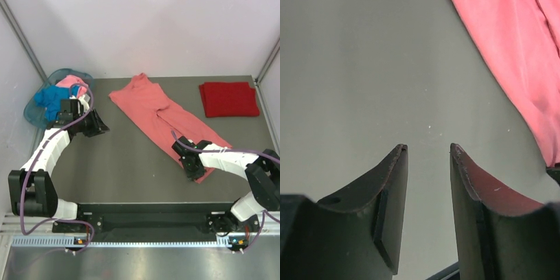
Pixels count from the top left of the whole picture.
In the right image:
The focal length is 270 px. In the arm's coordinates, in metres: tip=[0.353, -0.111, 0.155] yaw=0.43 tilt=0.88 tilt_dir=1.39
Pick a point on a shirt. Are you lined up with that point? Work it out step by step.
Shirt: at (515, 43)
Where the gripper would land if lowered straight down: (349, 113)
Error right in the image ≈ 0.227 m
Error up in the image ≈ 0.074 m
Image right, in the arm's axes = (cos(yaw), sin(yaw)) = (cos(0.43), sin(0.43)) = (0.909, 0.417)
Image up, in the arm's axes = (-sin(yaw), cos(yaw)) = (-0.417, 0.909)
Move = error right × image right + error up × image up = 0.227 × (0.909, 0.417) + 0.074 × (-0.417, 0.909) = (0.175, 0.162) m
Target = tip + move = (0.353, -0.111) + (0.175, 0.162) = (0.528, 0.051) m
Distance to move = √(0.175² + 0.162²) = 0.238 m
Lined up (within 0.02 m)? 0.238 ≥ 0.02, so no
